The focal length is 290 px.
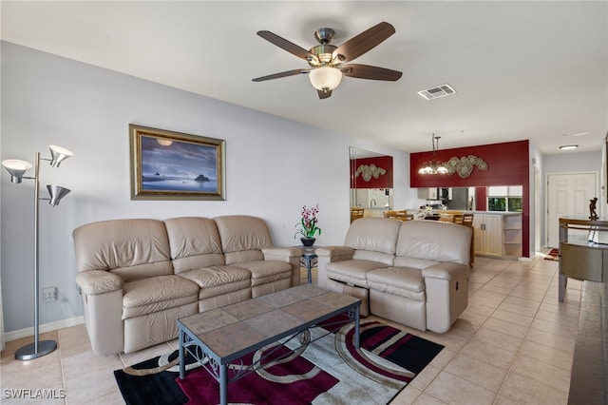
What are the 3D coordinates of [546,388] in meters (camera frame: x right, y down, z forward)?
(1.57, 1.20, 1.87)

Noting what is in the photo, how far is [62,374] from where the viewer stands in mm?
2037

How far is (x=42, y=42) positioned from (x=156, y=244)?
2.02m

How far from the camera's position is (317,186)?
534 cm

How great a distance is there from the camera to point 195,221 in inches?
135

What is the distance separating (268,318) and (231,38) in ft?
7.25

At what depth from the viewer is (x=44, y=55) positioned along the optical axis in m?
2.65

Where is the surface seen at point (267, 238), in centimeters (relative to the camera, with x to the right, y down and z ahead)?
(-51, 50, 402)

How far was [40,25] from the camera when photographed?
224cm

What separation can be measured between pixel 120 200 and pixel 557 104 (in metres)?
5.51

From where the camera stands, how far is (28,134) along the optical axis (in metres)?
2.59

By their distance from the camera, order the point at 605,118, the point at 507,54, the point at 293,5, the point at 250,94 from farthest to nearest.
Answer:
the point at 605,118 > the point at 250,94 > the point at 507,54 > the point at 293,5

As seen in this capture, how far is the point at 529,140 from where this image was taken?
19.5ft

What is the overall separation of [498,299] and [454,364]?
1.92 metres

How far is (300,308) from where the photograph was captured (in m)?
2.20

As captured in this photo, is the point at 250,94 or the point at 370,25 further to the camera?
the point at 250,94

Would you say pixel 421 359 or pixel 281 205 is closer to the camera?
pixel 421 359

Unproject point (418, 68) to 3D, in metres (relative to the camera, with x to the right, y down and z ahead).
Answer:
(1.15, -1.34, 2.89)

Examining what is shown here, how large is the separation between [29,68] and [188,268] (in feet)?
7.63

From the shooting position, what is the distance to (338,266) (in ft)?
10.7

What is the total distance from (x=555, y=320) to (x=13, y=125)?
5.43 metres

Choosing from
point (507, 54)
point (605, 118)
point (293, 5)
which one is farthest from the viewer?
point (605, 118)

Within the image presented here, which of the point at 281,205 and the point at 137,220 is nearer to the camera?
the point at 137,220
